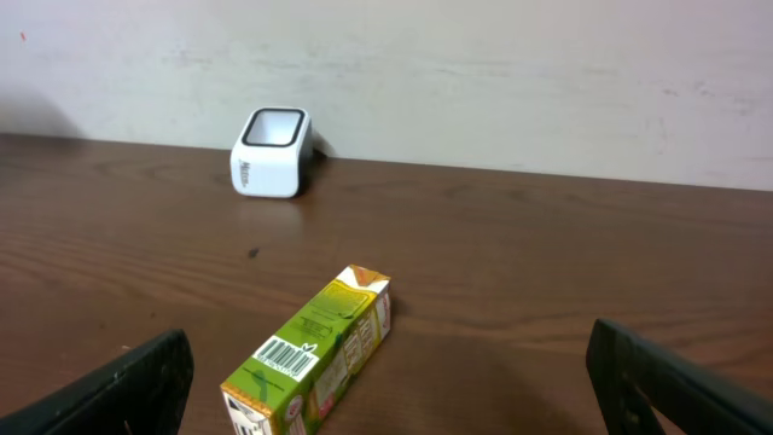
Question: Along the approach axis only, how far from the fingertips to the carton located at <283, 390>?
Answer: 7.8 centimetres

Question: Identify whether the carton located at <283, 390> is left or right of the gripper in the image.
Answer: left

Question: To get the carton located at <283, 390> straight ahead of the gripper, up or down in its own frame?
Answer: down

